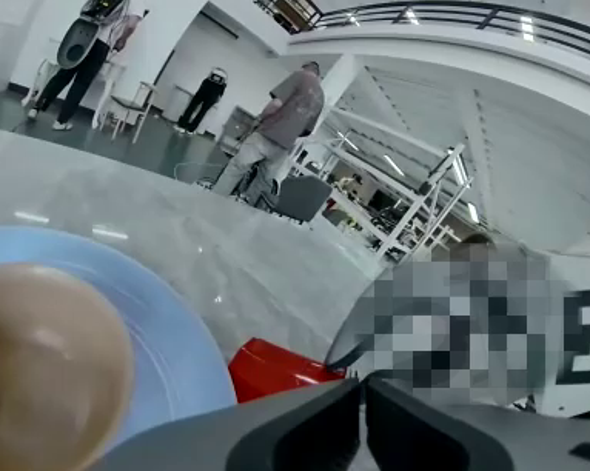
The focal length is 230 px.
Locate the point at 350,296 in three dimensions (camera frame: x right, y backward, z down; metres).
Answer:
(0.107, -0.441, 0.121)

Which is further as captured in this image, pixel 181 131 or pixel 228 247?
pixel 181 131

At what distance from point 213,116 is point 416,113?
12.198 ft

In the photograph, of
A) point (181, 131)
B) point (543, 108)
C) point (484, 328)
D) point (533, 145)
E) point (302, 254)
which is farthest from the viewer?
point (181, 131)

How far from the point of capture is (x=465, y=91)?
5.598ft

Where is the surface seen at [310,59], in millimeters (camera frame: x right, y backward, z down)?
(95, -3423, -2883)

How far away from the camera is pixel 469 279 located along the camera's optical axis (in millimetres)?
96

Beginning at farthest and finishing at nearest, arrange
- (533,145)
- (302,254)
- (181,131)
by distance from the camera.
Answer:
(181,131) → (533,145) → (302,254)

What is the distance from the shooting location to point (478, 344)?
0.307 ft

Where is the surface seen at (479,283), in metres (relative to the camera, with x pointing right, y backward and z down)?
(0.091, -0.090, 0.023)

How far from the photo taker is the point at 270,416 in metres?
0.07

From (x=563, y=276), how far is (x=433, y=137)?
165.00 inches

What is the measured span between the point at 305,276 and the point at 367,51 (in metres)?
2.98

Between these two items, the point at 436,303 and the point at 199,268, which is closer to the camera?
the point at 436,303

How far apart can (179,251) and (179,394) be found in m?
0.19

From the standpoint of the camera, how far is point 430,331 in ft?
0.35

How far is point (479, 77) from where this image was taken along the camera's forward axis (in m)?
1.30

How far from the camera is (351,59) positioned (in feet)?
8.18

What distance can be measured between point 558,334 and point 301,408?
12.1 centimetres

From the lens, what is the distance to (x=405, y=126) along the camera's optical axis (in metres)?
3.72

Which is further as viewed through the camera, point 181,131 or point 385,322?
point 181,131

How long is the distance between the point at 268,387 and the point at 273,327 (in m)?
0.12

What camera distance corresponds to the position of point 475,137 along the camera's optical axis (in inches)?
86.53
